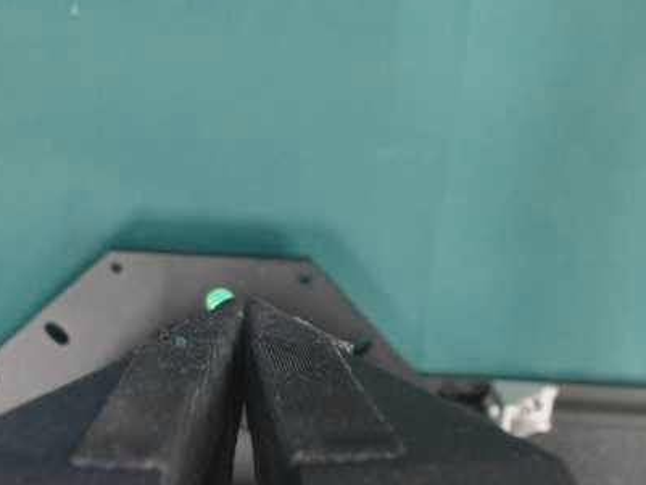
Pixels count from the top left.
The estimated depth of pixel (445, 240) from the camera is 12.7 inches.
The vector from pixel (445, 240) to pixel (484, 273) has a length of 0.6 inches.
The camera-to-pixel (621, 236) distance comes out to 12.9 inches.
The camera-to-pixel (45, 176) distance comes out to 12.0 inches.
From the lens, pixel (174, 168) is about 12.1 inches away.
